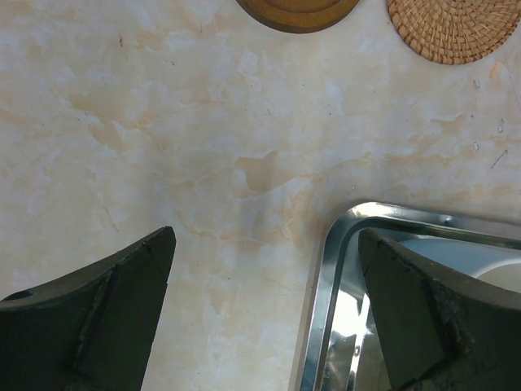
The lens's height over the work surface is 23.2 centimeters.
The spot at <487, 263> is 10.3 centimeters above the work surface.
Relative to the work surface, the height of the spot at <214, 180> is 0.0 centimeters.
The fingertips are 8.4 centimeters off the work surface.
